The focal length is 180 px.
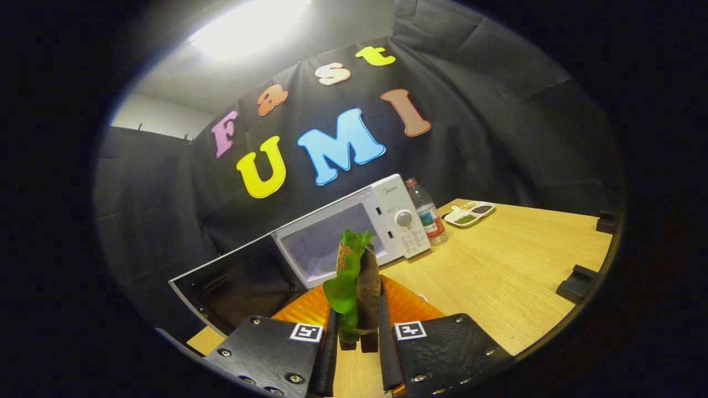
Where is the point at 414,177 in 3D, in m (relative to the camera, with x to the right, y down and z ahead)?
(0.240, -0.140, 0.745)

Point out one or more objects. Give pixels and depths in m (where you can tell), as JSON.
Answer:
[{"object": "small white dish", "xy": [468, 218], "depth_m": 0.464}, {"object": "white microwave", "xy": [387, 213], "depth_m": 0.417}, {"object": "food", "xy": [359, 282]}, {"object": "wooden table", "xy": [497, 271], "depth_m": 0.223}, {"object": "clear water bottle", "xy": [427, 213]}]

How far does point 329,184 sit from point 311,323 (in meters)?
0.722

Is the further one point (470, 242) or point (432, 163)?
point (432, 163)

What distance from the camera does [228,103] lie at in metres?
0.854

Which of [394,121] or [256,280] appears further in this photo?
[394,121]

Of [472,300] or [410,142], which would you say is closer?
[472,300]

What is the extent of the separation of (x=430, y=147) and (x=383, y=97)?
0.361 m

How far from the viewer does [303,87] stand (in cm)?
77.4

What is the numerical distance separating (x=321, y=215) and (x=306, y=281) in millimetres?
232

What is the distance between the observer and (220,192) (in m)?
0.833

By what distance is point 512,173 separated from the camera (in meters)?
0.585

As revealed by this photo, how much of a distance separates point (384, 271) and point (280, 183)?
64.5 centimetres

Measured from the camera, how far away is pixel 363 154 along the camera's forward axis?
0.737m

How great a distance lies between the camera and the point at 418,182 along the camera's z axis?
747 millimetres

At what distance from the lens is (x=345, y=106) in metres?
0.739

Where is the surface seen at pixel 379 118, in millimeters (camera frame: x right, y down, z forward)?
(93, -454, 722)

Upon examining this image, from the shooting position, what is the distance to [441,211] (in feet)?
2.264
